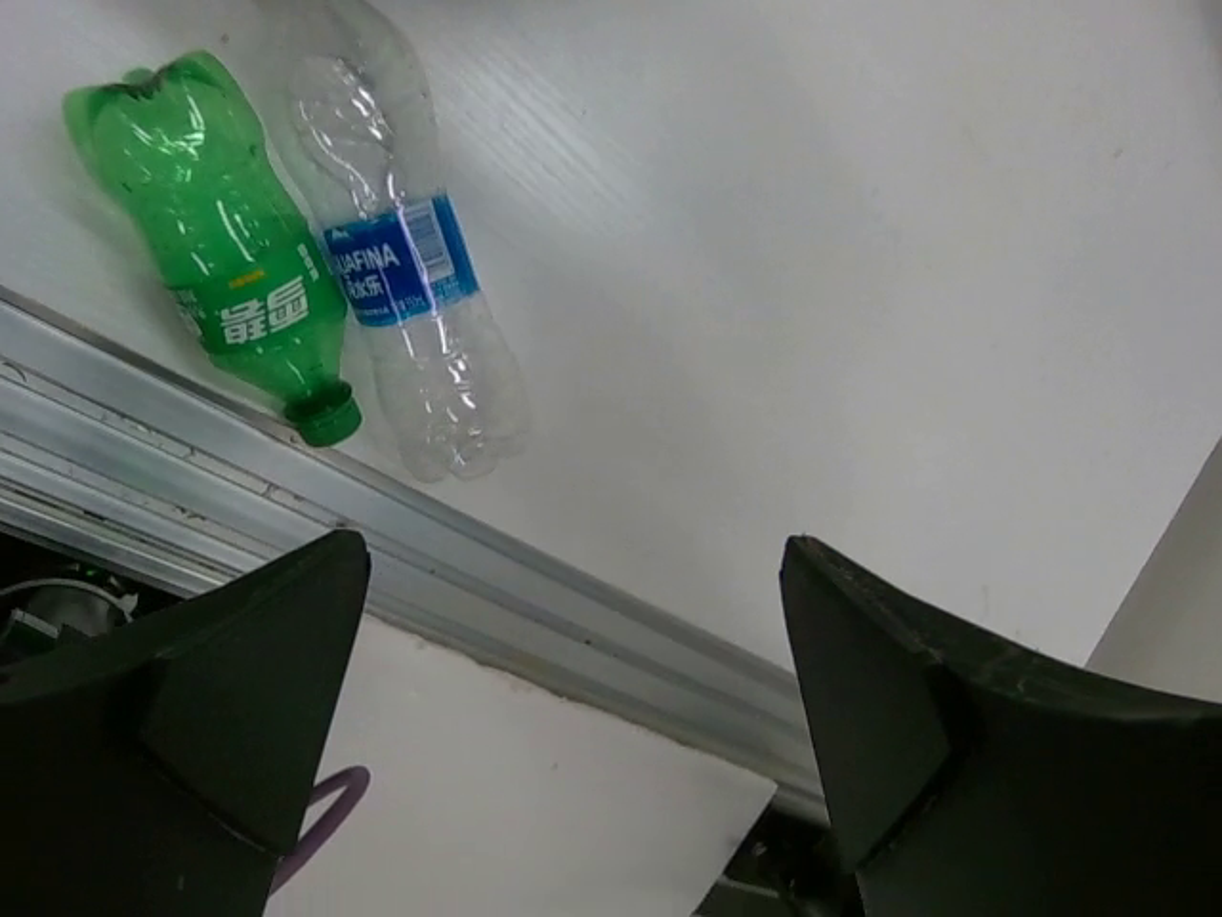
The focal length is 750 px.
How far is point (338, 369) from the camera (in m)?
0.338
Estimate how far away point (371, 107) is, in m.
0.293
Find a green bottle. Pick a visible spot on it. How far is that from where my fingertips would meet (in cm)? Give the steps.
Where the fingertips would meet: pixel (569, 550), depth ≈ 14.9 cm
Green bottle: pixel (167, 138), depth ≈ 25.7 cm
Ahead = object depth - fingertip depth = 25.7 - 14.9 = 10.8 cm
Right of the fingertips ≈ -14.4 cm
Down from the fingertips ≈ -13.0 cm
Total distance = √(ahead² + right² + down²) = √(10.8² + (-14.4)² + (-13.0)²) = 22.2 cm
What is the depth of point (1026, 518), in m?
0.663
